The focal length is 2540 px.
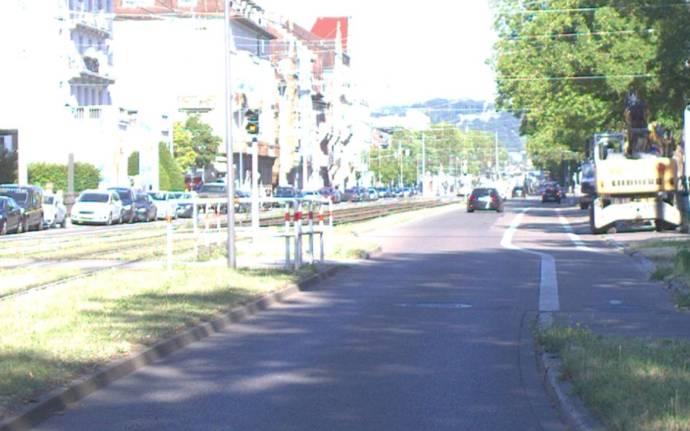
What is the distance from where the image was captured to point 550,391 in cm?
1928

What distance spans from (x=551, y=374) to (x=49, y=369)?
4606mm

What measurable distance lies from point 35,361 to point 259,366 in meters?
2.81

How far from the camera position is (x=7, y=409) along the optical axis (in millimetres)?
15599

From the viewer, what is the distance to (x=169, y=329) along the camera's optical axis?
2346 centimetres

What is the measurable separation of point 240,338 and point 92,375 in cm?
653

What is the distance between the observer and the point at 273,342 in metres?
24.3

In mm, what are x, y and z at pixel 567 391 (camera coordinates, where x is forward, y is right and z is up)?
(19245, 1684, -1325)

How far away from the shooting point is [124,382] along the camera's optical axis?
19155mm

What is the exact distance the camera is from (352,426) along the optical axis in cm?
1652

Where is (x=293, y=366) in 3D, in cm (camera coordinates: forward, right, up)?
(2139, -44, -127)

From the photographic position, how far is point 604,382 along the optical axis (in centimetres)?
1812

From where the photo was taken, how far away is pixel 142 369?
66.0ft

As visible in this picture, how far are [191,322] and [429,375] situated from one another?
4573 mm

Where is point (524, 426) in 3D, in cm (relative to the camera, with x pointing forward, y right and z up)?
(1663, 117, -137)

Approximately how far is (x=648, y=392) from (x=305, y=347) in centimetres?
736

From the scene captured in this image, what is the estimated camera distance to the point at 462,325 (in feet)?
90.1

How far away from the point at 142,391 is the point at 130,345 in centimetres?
240
